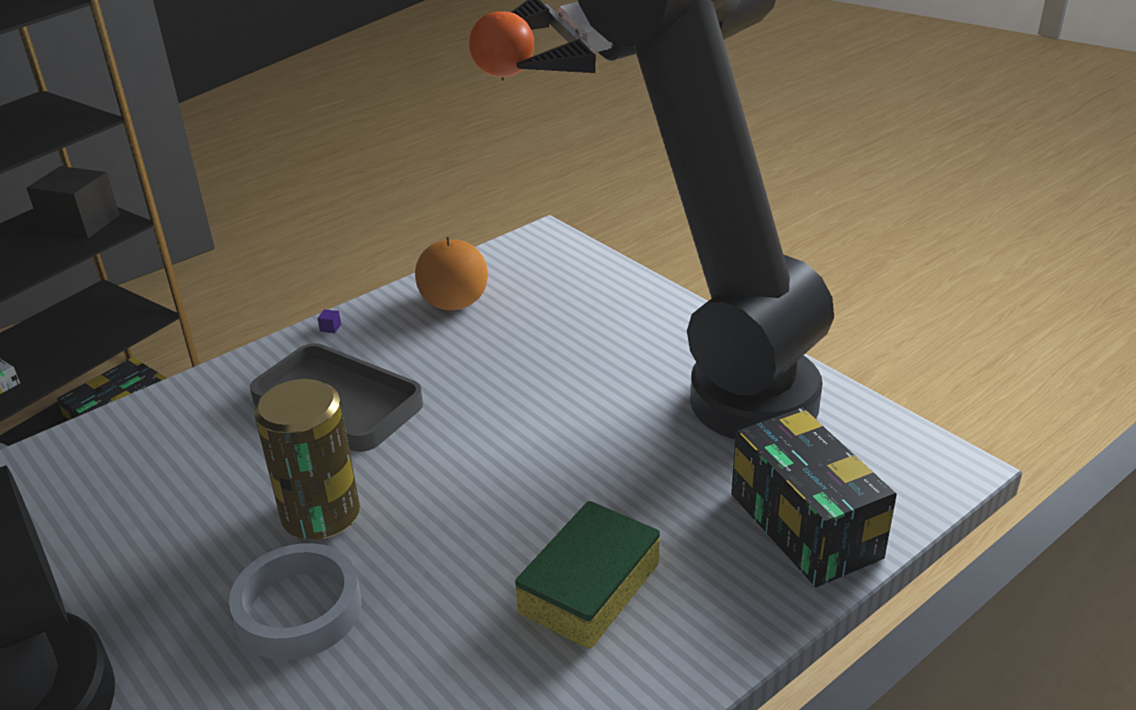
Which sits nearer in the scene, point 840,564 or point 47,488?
point 840,564

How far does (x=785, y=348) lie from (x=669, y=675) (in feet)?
0.981

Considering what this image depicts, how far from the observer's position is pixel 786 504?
0.851m

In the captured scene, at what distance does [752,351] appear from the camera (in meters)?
0.935

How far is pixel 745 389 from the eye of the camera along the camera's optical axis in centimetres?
96.1

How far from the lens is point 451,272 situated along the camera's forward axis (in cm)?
113.6

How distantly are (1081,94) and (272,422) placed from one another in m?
3.242

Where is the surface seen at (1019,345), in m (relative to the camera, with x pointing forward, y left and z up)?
(2.327, -0.953, 0.020)

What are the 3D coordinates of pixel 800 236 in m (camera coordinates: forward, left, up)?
(2.733, -0.576, 0.294)

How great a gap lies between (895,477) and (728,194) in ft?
0.930

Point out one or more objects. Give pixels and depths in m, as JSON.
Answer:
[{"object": "cube", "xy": [329, 321], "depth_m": 1.146}, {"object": "can", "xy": [308, 458], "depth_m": 0.852}]

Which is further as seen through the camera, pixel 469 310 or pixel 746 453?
pixel 469 310

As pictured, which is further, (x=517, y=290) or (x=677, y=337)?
(x=517, y=290)

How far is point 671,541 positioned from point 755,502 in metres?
0.076

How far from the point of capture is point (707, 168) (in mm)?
899

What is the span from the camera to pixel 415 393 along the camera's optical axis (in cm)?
103.4

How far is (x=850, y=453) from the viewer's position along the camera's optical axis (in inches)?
34.12

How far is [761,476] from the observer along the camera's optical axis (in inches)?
34.44
